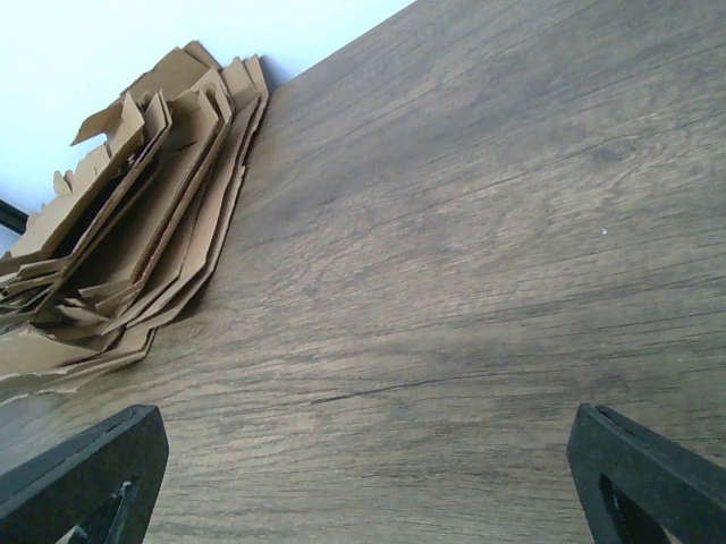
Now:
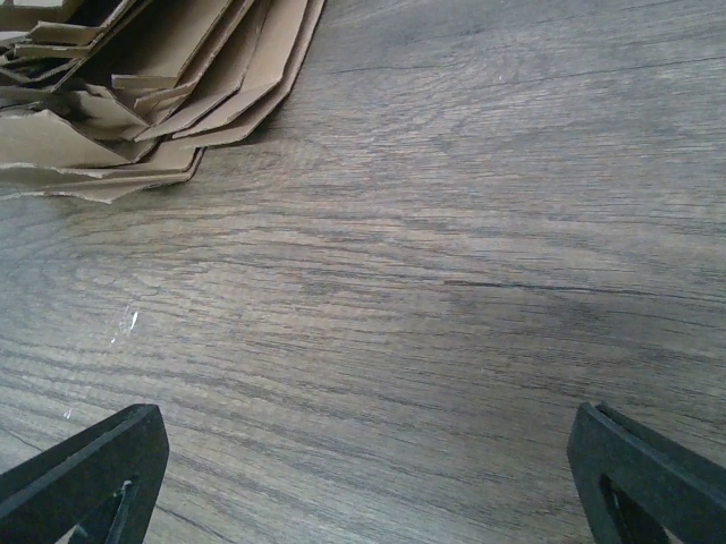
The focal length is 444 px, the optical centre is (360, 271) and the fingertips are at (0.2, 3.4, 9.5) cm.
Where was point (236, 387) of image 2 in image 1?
[171, 529]
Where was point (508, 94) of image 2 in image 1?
[350, 244]
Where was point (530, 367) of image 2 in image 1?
[367, 459]
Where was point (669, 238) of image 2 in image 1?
[450, 333]
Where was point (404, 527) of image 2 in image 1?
out of view
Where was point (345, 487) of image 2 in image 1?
out of view
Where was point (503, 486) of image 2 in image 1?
out of view
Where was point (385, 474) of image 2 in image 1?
out of view
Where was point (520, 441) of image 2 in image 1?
[361, 525]
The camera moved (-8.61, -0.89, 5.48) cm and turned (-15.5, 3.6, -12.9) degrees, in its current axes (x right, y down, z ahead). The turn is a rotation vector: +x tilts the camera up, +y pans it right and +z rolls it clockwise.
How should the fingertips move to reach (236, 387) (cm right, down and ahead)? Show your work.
Same point in image 1: (171, 529)
Lens distortion: small
With the camera's turn undone = (171, 529) rotated by (15.5, -3.6, 12.9) degrees = (121, 347)
Disparity in x = 121 - 236 = -115 px
Pixels from centre = 121 - 360 = -239 px
Depth = (focal length × move right - pixels from centre × move ahead) / disparity = (444 × (-8.61) - (-239) × 5.48) / (-115) = (-3822.84 - (-1309.72)) / (-115) = -2513.12 / (-115) = 21.9 cm
Right of the camera = (x - centre x) × depth / focal length = (236 - 360) × 21.9 / 444 = -6.1 cm
Down from the camera = (y - centre y) × depth / focal length = (387 - 271) × 21.9 / 444 = 5.7 cm
Offset = (right, down, depth) - fingertips = (-6.1, 5.7, 21.9) - (0.2, 3.4, 9.5) = (-6.3, 2.3, 12.4) cm
Is that point where the fingertips would close? no
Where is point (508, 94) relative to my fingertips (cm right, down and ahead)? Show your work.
Same point in image 1: (350, 244)
Lens distortion: small
With the camera's turn undone = (350, 244) rotated by (15.5, -3.6, 12.9) degrees = (341, 114)
Disparity in x = 341 - 508 = -167 px
Pixels from centre = 341 - 360 = -19 px
Depth = (focal length × move right - pixels from centre × move ahead) / disparity = (444 × (-8.61) - (-19) × 5.48) / (-167) = (-3822.84 - (-104.12)) / (-167) = -3718.72 / (-167) = 22.3 cm
Right of the camera = (x - centre x) × depth / focal length = (508 - 360) × 22.3 / 444 = 7.4 cm
Down from the camera = (y - centre y) × depth / focal length = (94 - 271) × 22.3 / 444 = -8.9 cm
Offset = (right, down, depth) - fingertips = (7.4, -8.9, 22.3) - (0.2, 3.4, 9.5) = (7.2, -12.3, 12.8) cm
Is that point where the fingertips would close? no
